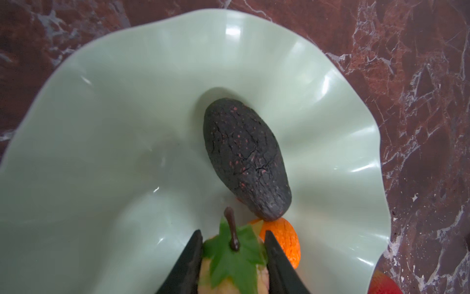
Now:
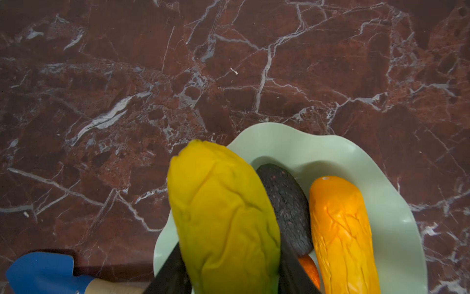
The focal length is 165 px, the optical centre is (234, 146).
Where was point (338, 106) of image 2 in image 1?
hidden
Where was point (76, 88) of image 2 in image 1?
out of view
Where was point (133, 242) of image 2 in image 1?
out of view
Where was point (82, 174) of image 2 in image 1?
out of view
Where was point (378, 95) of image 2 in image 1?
[344, 56]
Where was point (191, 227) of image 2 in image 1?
moved
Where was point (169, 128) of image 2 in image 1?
[55, 16]
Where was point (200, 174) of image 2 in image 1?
moved
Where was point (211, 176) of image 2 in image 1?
moved
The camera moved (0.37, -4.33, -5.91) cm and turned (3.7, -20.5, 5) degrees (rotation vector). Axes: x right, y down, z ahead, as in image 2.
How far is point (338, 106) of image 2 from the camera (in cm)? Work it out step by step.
Match in image 1: hidden, so can't triangulate
Estimated depth: about 20.3 cm
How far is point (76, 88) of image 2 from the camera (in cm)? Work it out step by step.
Match in image 1: out of view, so can't triangulate
Estimated depth: about 22.1 cm
